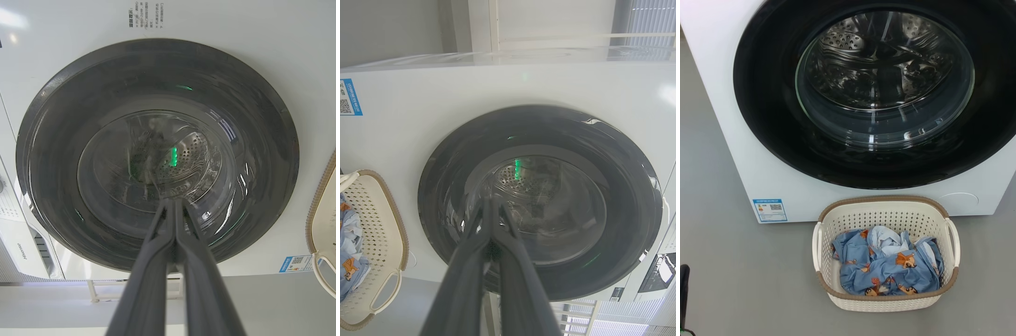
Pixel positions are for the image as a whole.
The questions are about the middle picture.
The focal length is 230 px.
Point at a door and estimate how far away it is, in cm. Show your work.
Position in the image: (619, 187)
Edge pixels: (429, 157), (654, 238)
Size in pixels = √((654 − 429)² + (238 − 157)²) = 239 px
Actual size ≈ 42.2 cm
Distance = focal length × actual size ÷ size in pixels = 230 × 42.2 ÷ 239 = 40.6 cm
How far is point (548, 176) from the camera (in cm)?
45.9
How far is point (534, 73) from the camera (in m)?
0.334
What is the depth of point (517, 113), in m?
0.338
